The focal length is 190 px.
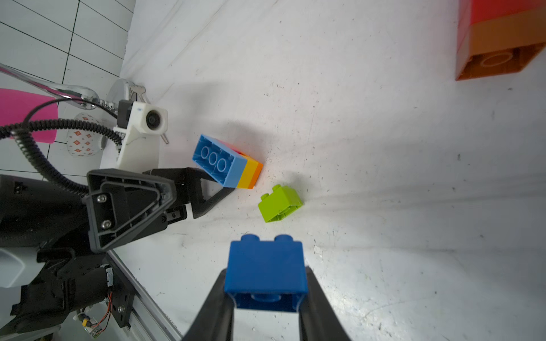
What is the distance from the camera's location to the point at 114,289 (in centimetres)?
37.6

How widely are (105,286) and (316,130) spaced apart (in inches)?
18.63

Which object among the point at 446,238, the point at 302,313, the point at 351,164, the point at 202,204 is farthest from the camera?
the point at 202,204

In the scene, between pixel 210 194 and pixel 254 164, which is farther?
pixel 210 194

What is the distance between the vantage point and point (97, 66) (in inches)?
22.17

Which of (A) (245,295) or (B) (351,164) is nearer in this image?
(A) (245,295)

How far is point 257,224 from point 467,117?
0.665 ft

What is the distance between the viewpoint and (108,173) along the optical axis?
170 millimetres

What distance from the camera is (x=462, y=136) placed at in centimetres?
13.8

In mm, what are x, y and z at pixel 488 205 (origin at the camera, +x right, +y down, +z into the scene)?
(148, 22, 127)

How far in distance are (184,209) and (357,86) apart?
0.844 feet

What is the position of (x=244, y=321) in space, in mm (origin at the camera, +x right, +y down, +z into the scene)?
(-24, 161, 218)

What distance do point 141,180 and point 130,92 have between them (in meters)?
0.384

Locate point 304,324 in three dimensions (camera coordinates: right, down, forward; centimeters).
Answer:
(1.4, 5.1, 6.8)

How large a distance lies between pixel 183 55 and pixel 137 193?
11.48 inches

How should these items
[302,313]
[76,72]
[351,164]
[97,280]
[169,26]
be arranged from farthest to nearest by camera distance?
[76,72] → [169,26] → [97,280] → [351,164] → [302,313]

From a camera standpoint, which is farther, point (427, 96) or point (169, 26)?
point (169, 26)

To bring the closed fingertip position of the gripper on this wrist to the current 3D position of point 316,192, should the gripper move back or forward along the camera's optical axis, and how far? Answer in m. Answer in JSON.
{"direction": "forward", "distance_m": 0.097}

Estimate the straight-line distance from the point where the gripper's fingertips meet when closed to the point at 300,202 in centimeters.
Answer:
10.7

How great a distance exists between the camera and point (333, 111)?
0.632ft

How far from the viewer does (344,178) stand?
0.587 feet

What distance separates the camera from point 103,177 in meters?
0.175

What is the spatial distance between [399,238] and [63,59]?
806 mm

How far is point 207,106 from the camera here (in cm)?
30.6

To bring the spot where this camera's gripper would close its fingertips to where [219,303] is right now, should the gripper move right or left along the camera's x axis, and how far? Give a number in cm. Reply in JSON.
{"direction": "left", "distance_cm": 1.8}

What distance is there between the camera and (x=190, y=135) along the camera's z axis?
322 millimetres

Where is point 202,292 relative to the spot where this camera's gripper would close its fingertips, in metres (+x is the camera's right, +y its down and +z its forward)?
(-0.086, 0.104, 0.164)
